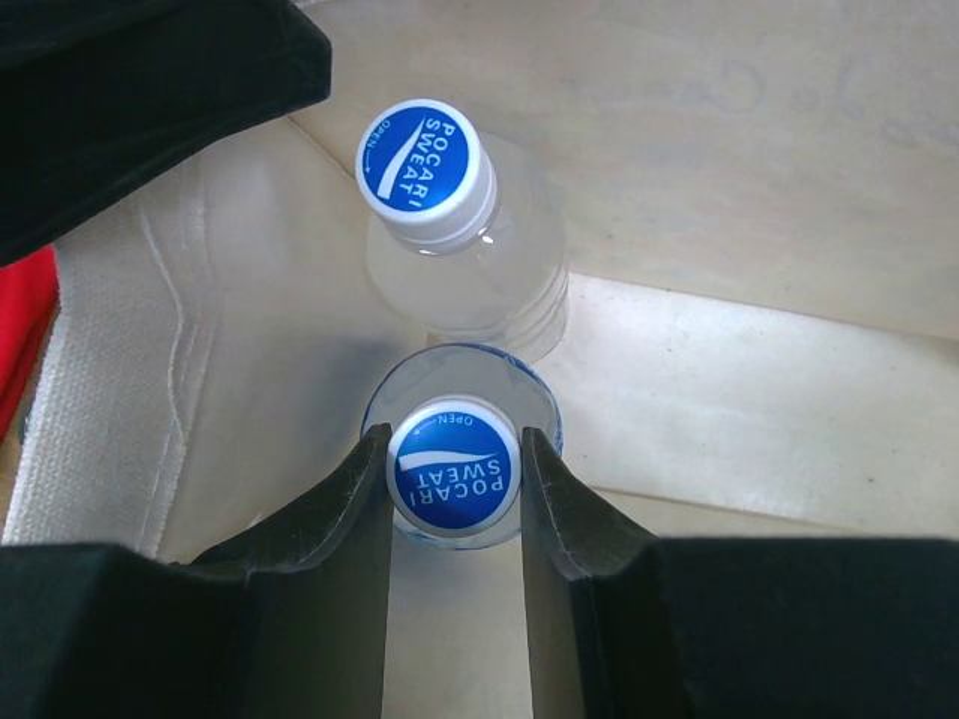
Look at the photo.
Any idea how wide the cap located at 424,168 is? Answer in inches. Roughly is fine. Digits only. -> 1
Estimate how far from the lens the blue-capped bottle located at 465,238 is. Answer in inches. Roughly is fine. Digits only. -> 6
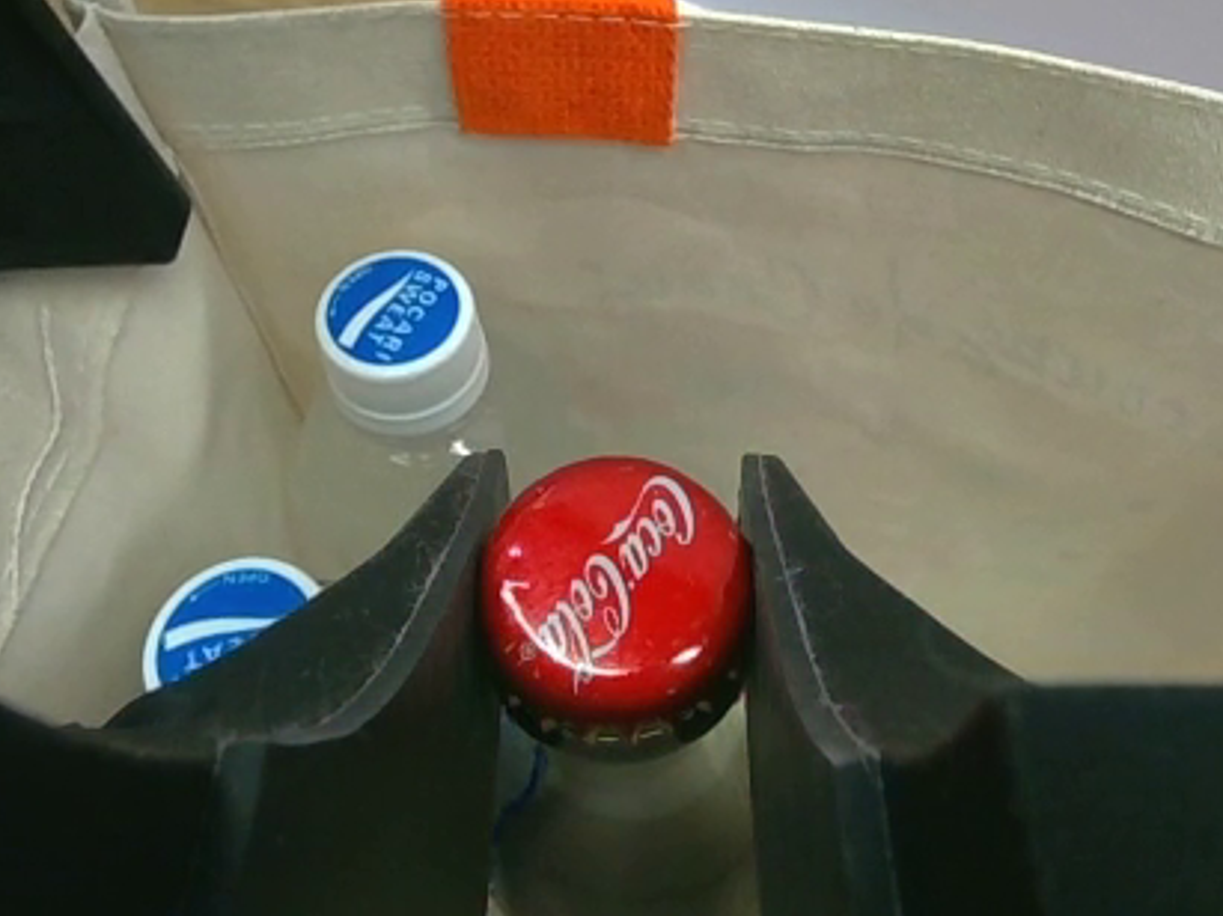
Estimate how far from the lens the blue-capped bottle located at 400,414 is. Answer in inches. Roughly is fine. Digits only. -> 8
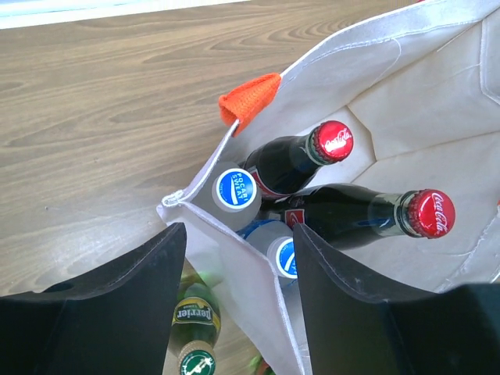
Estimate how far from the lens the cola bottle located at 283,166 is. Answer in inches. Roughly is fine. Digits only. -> 10
